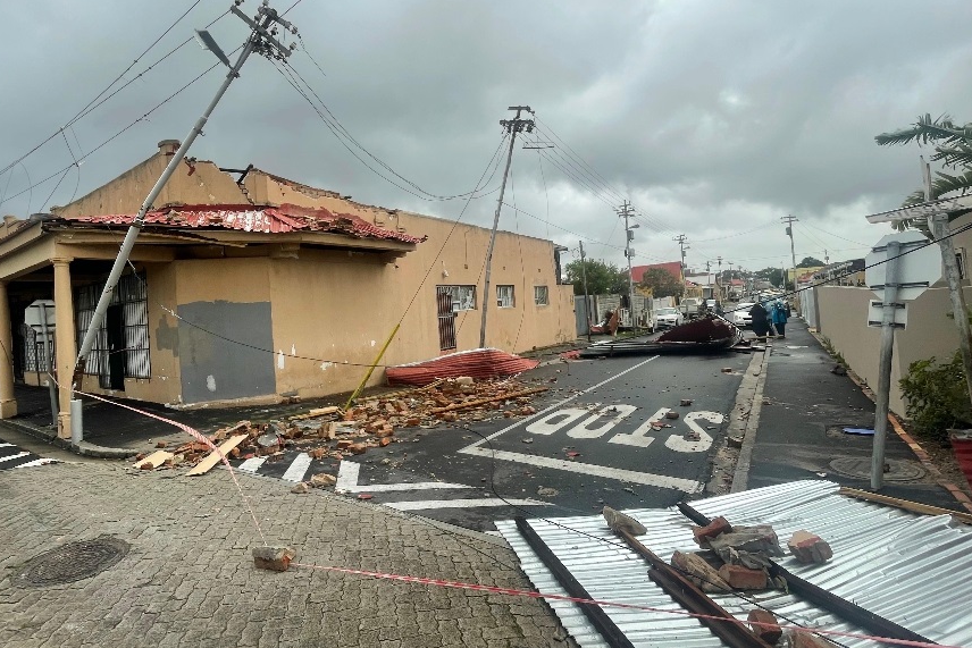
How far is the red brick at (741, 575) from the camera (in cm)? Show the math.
Edge pixels: (718, 573), (769, 583)
Physical span ≈ 31.1 cm
Span in the image = √((769 - 718)² + (583 - 573)²) = 52 px
Focal length ≈ 570 px
Depth = focal length · physical span / span in the image = 570 · 31.1 / 52 = 340.9 cm
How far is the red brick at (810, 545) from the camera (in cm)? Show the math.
Edge pixels: (787, 547), (830, 547)
Physical span ≈ 27.5 cm
Span in the image = 830 - 787 = 43 px
Depth = focal length · physical span / span in the image = 570 · 27.5 / 43 = 364.5 cm
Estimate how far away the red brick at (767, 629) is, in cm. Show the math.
Edge pixels: (749, 612), (778, 641)
Physical span ≈ 21.2 cm
Span in the image = √((778 - 749)² + (641 - 612)²) = 41 px
Depth = focal length · physical span / span in the image = 570 · 21.2 / 41 = 294.7 cm
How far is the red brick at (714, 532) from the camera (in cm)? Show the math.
Edge pixels: (694, 541), (727, 520)
Physical span ≈ 27.7 cm
Span in the image = √((727 - 694)² + (541 - 520)²) = 39 px
Depth = focal length · physical span / span in the image = 570 · 27.7 / 39 = 404.8 cm
